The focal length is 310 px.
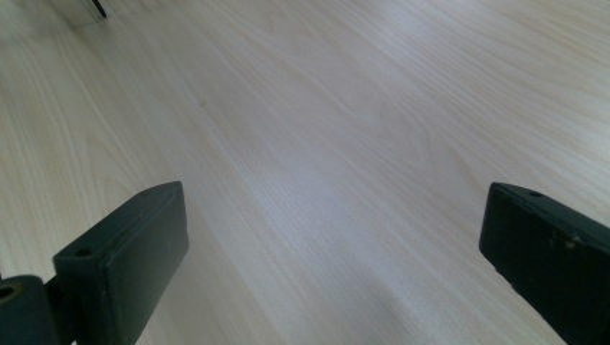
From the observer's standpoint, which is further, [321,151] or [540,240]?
[321,151]

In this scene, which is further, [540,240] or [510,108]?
[510,108]

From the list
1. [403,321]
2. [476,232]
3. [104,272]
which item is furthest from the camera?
[476,232]

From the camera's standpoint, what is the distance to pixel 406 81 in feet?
0.76

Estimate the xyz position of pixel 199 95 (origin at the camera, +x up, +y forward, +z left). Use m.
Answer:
(0.058, 0.237, 0.080)

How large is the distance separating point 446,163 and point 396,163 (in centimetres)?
3.1

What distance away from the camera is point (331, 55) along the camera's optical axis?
9.88 inches

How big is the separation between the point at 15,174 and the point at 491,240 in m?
0.28

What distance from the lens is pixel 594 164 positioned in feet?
0.62

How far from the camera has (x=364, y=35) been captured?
26.1 centimetres

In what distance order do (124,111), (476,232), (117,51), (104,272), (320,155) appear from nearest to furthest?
1. (104,272)
2. (476,232)
3. (320,155)
4. (124,111)
5. (117,51)

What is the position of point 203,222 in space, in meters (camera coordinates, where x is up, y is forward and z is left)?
(-0.030, 0.185, 0.060)

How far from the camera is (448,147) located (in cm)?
20.2

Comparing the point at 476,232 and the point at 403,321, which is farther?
the point at 476,232

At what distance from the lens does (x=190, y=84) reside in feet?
0.80

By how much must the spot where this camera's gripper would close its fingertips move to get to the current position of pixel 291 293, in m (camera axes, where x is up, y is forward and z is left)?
(-0.057, 0.050, 0.016)

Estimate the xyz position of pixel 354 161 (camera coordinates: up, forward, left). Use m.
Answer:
(0.007, 0.200, -0.032)

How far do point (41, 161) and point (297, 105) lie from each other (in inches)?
7.12

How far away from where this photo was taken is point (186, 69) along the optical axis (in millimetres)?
252

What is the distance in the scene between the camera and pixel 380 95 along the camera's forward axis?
0.23 m

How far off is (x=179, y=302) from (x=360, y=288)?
0.10 m

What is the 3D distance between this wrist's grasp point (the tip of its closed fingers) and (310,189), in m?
0.08

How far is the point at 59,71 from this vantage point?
0.26 meters

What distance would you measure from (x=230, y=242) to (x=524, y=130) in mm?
201

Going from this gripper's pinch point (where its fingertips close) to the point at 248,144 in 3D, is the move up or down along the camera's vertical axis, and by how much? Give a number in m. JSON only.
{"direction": "up", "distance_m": 0.025}

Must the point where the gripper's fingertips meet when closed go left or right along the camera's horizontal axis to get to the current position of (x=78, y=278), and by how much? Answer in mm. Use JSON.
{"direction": "left", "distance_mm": 50}

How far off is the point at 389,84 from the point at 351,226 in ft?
0.38
